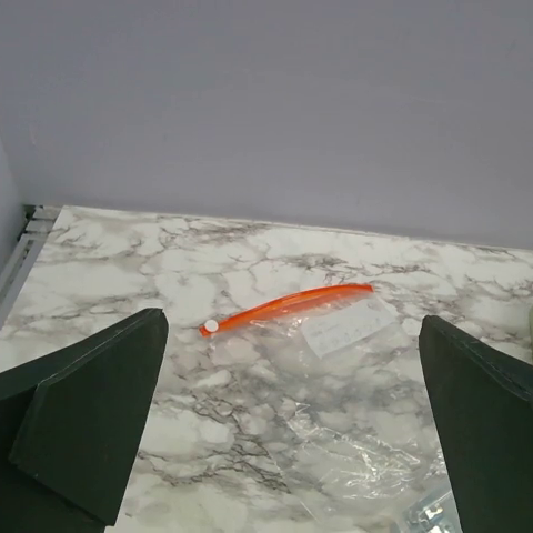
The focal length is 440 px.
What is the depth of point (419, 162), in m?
0.68
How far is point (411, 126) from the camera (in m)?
0.63
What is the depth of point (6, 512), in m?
0.07
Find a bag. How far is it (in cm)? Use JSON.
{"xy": [324, 365], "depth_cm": 54.4}
